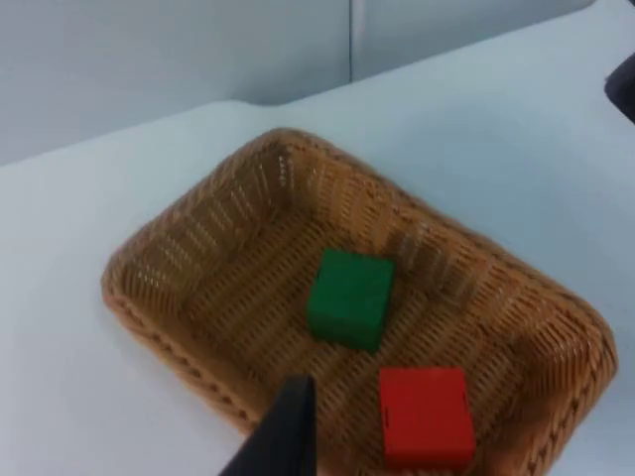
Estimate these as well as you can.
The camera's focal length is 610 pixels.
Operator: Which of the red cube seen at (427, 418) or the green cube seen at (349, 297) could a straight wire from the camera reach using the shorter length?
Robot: the red cube
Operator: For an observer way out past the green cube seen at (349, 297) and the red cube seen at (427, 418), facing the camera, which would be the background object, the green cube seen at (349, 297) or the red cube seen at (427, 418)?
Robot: the red cube
